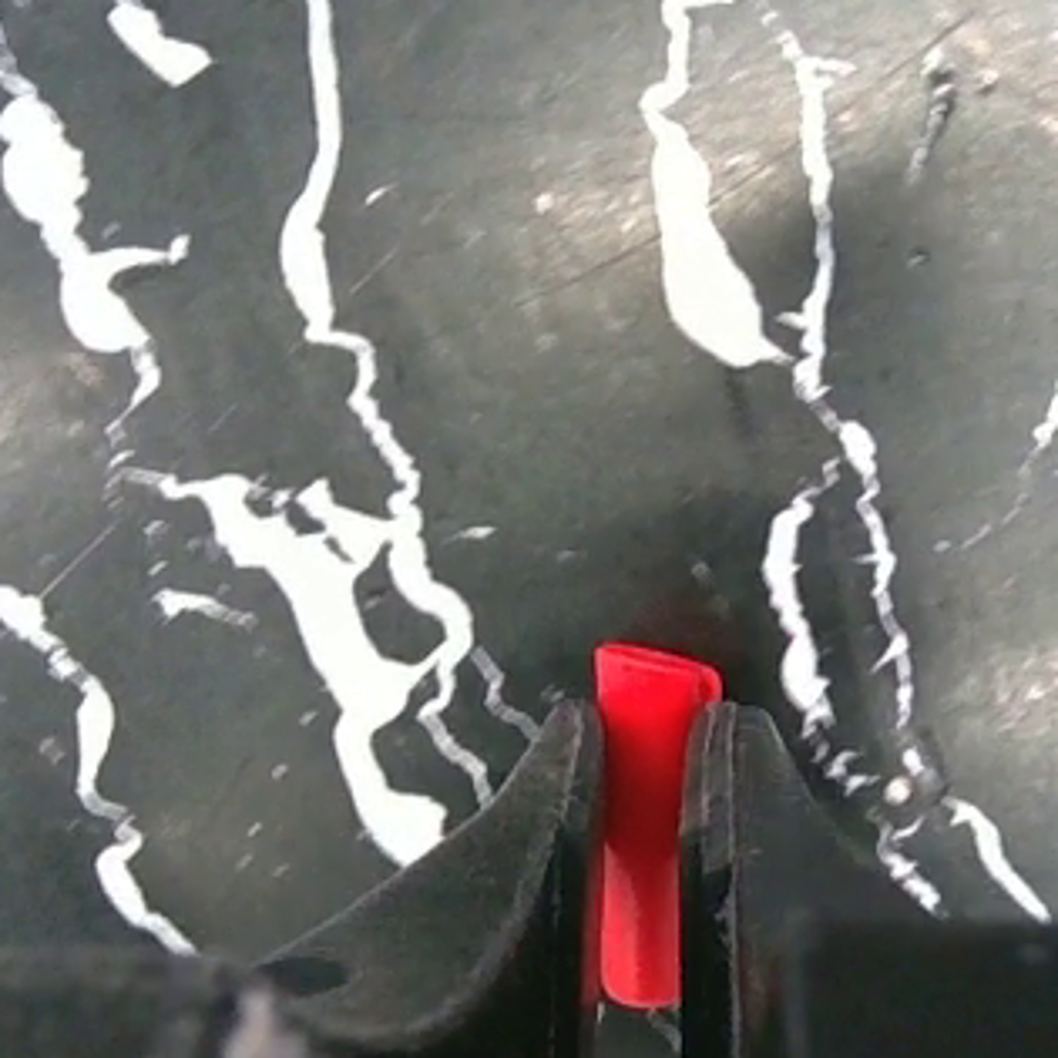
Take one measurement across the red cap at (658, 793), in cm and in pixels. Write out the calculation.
Physical size: about 3.9 cm
Edges: (658, 653), (658, 1005)
Size in the image = 1005 - 653 = 352 px
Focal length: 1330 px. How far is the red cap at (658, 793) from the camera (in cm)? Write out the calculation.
Depth = focal length * physical size / size in the image = 1330 * 3.9 / 352 = 14.7 cm
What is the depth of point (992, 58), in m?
0.14
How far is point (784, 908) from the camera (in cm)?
8.6
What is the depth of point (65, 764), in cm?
16.2
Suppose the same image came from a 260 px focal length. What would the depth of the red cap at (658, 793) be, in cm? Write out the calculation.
Depth = focal length * physical size / size in the image = 260 * 3.9 / 352 = 2.9 cm
